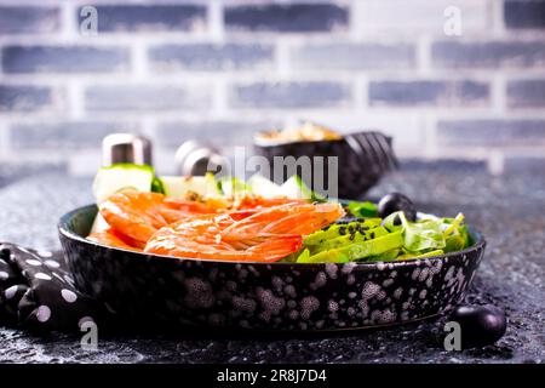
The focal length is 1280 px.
Comparing the cucumber slice @ (121, 180) with the shrimp @ (244, 234), the object at greater depth is the cucumber slice.
The speckled black bowl @ (263, 285) is at a depth of 53.8 centimetres.
Between the salt shaker @ (126, 149) and the black olive @ (480, 324), the more distant from the lens is the salt shaker.
